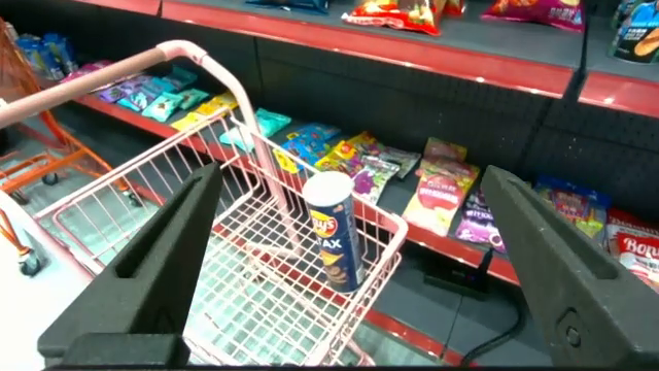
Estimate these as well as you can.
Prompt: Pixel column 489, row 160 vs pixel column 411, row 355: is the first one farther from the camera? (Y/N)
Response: N

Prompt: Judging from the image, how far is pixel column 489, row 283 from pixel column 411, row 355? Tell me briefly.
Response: About 334 millimetres apart.

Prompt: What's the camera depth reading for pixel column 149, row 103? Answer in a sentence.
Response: That's 1185 millimetres.

